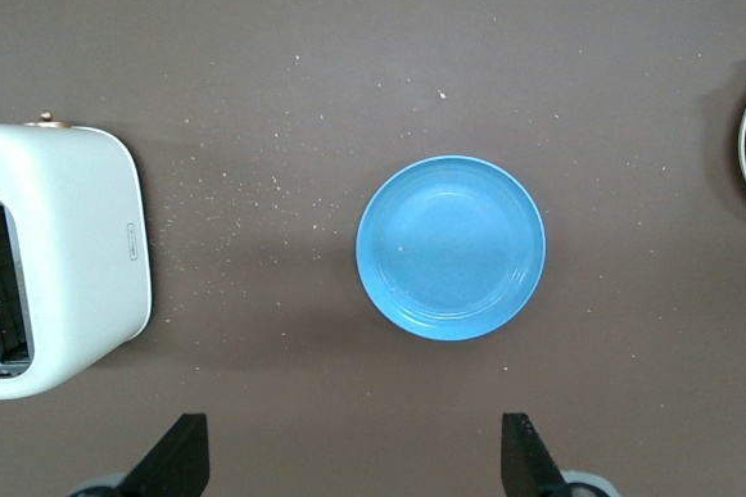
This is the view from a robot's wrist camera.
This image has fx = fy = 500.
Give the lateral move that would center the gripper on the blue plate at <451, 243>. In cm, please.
right: 7.7 centimeters
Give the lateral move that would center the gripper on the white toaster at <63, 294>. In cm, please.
left: 25.0 centimeters
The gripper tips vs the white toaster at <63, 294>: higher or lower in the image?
lower
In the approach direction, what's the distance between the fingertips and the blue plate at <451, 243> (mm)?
377 millimeters
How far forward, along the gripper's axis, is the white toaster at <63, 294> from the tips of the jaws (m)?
0.231 meters
